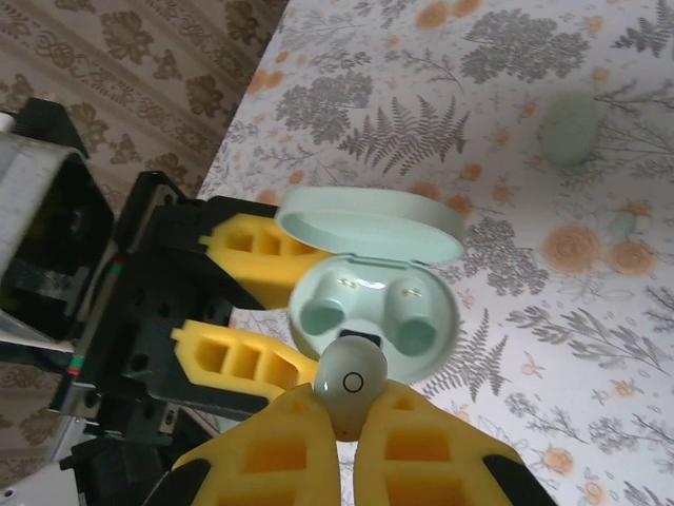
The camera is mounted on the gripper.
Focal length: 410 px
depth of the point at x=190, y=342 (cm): 13.2
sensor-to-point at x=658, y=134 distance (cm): 32.7
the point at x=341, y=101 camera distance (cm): 52.4
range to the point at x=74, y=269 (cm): 14.7
